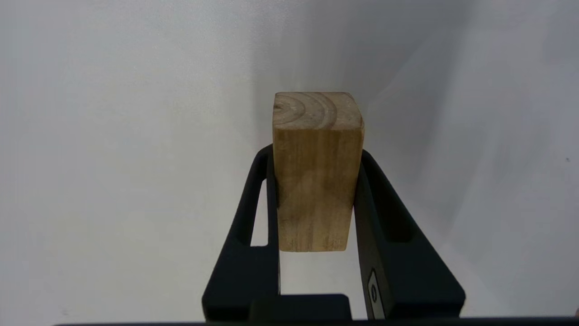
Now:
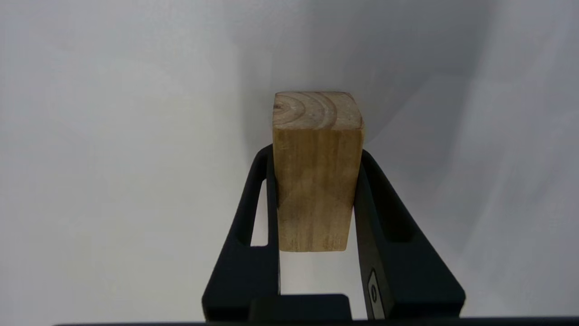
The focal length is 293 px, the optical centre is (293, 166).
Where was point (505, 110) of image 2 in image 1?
[472, 82]
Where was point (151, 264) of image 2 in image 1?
[142, 234]
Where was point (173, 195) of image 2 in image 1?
[166, 162]
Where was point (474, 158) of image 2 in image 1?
[446, 128]
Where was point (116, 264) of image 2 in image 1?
[107, 235]
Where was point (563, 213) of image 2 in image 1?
[523, 182]
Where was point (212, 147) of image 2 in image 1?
[206, 114]
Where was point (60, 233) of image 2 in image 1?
[53, 201]
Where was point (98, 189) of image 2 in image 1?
[94, 155]
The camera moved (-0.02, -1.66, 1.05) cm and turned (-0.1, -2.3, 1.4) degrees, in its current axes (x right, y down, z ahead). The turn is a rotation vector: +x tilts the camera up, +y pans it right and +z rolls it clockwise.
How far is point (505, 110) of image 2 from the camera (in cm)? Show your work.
Match in image 1: (472, 82)
Lens distortion: small
With the camera's turn undone = (472, 82) rotated by (0.1, 2.3, -1.4) degrees = (486, 75)
Parallax in y = 75 - 110 = -35 px
Pixels from centre = 75 - 166 = -91 px
Depth = (focal length * move down - pixels from centre * move ahead) / parallax = (293 * (-1.66) - (-91) * 1.05) / (-35) = (-486.38 - (-95.55)) / (-35) = -390.83 / (-35) = 11.2 cm
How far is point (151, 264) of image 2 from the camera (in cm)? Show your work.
Match in image 1: (142, 234)
Lens distortion: small
With the camera's turn undone = (142, 234) rotated by (0.1, 2.3, -1.4) degrees = (158, 236)
Parallax in y = 236 - 264 = -28 px
Pixels from centre = 236 - 166 = 70 px
Depth = (focal length * move down - pixels from centre * move ahead) / parallax = (293 * (-1.66) - 70 * 1.05) / (-28) = (-486.38 - 73.5) / (-28) = -559.88 / (-28) = 20.0 cm
